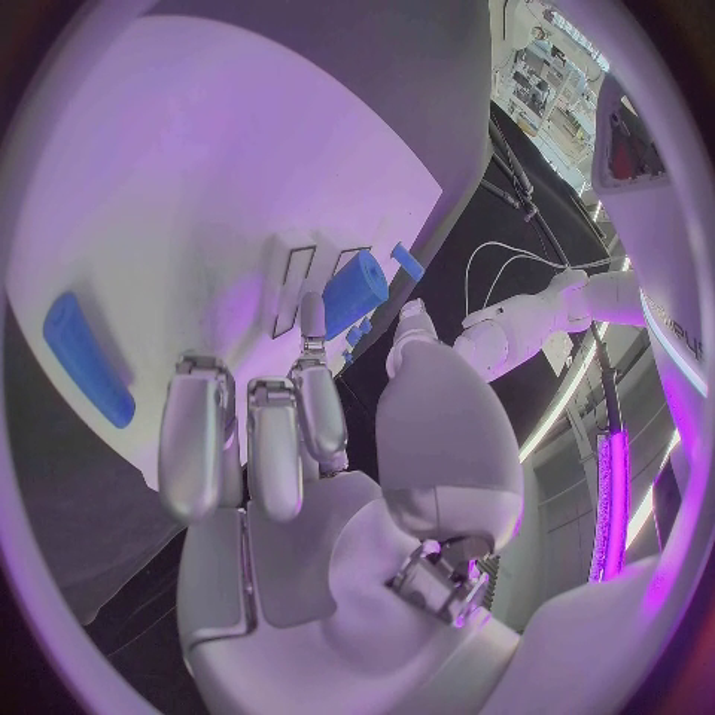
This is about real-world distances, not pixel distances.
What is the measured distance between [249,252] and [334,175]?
0.178ft

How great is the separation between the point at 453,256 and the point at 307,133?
723 mm

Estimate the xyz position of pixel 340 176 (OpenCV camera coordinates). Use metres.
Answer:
(-0.006, -0.079, 0.093)

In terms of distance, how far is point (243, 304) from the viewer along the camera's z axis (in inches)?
3.90

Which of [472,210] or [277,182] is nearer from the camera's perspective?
[277,182]

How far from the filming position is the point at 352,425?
106.2 cm

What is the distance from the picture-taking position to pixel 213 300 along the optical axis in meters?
0.080

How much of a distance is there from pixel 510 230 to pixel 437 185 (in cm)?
54.1

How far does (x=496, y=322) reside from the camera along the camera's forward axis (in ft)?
1.013

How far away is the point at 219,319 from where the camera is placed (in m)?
0.090

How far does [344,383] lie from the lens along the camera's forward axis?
3.518 ft

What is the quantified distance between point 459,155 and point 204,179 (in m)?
0.310

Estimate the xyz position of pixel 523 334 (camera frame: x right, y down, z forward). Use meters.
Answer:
(0.321, -0.033, 0.290)

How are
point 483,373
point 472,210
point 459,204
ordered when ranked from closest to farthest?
point 483,373 < point 459,204 < point 472,210

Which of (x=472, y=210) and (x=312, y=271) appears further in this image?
(x=472, y=210)

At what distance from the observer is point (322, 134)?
0.067m

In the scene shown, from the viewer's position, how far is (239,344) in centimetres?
11.6

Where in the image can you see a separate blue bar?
(87, 359)
